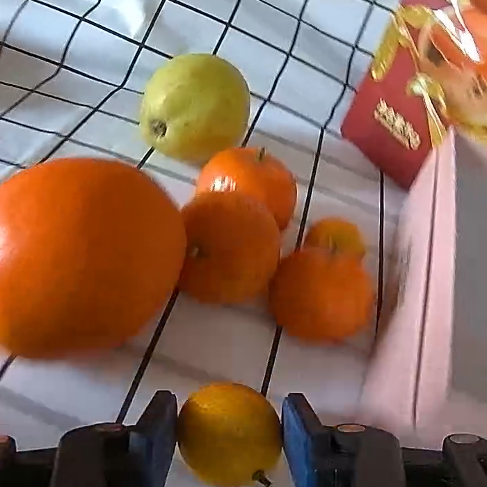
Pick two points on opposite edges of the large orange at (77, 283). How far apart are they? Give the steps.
Actual span: about 6.2 cm
Opposite edges: (55, 160), (90, 351)
Span in the image = sqrt((90 - 55)^2 + (351 - 160)^2) = 194 px
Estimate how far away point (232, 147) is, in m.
0.27
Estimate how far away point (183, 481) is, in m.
0.17
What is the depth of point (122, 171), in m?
0.16
